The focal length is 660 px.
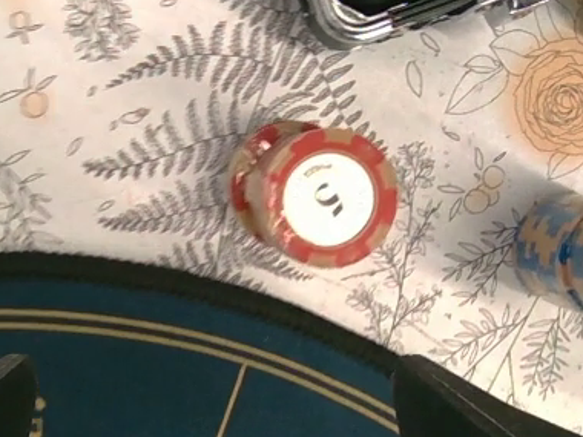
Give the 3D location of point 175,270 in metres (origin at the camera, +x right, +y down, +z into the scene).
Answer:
(-0.042, 0.019, 0.231)

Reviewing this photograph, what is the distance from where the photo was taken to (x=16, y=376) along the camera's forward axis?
0.128 meters

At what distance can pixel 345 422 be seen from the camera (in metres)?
0.242

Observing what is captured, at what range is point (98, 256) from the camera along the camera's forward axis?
0.746 feet

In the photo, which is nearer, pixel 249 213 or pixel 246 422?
pixel 249 213

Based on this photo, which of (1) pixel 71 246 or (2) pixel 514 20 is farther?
(2) pixel 514 20

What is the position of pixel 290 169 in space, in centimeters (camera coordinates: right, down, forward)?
(-0.1, -1.4, 18.9)

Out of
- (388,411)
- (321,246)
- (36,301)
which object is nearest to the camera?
(321,246)

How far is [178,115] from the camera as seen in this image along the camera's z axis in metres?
0.229

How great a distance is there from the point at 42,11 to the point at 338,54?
101 millimetres

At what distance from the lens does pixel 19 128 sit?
220 millimetres

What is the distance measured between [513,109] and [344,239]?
9.6 cm

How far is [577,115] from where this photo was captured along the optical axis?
25.3cm

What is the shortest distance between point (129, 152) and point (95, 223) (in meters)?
0.027

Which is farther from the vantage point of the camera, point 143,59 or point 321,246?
point 143,59

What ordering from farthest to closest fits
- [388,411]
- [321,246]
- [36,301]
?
[388,411] > [36,301] > [321,246]

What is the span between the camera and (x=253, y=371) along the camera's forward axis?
23.5 centimetres

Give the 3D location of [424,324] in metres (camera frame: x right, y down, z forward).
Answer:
(0.049, 0.040, 0.250)

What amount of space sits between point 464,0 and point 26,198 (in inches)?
6.04

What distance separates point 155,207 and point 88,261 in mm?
30

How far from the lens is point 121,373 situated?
0.745ft

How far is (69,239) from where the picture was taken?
0.740ft

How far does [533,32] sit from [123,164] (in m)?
0.152
